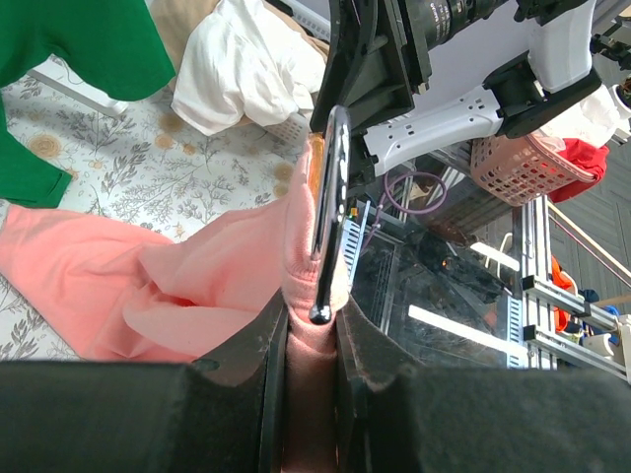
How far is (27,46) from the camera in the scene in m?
0.421

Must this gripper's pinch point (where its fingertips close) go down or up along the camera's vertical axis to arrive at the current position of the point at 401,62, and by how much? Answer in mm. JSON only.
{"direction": "up", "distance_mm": 160}

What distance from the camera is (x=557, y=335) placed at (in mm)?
754

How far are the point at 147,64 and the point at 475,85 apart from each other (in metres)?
0.629

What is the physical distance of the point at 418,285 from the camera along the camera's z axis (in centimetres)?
70.6

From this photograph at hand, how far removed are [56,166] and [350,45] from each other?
17.79 inches

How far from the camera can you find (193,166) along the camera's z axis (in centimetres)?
61.5

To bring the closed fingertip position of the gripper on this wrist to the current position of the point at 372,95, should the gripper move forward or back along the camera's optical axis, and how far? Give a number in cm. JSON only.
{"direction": "forward", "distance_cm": 16.9}

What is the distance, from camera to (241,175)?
2.111ft

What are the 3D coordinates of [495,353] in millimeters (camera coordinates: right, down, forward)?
(333, 209, 713)

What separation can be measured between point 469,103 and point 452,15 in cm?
26.3

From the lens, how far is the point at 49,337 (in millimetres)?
452

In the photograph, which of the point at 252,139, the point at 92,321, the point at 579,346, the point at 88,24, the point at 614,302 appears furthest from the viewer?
the point at 614,302

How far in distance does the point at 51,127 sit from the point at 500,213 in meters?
0.884

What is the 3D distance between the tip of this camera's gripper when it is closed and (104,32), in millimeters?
400

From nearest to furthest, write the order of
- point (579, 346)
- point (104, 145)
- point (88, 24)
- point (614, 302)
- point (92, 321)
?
point (88, 24) < point (92, 321) < point (104, 145) < point (579, 346) < point (614, 302)

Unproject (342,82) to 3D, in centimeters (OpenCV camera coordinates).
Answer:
(2.1, -13.8, 33.1)

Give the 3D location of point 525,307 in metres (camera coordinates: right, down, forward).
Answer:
(0.427, 0.137, 0.785)

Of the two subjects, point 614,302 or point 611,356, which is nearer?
point 611,356

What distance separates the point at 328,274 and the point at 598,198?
3.348 meters

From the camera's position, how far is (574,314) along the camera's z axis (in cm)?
83.0

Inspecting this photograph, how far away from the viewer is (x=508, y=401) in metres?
0.032

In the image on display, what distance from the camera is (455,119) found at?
54.2 cm

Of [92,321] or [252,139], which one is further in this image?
[252,139]

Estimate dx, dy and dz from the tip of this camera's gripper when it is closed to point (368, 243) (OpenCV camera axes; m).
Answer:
(0.095, -0.015, 0.549)

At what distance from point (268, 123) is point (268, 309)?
509 millimetres

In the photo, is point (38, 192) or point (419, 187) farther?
point (419, 187)
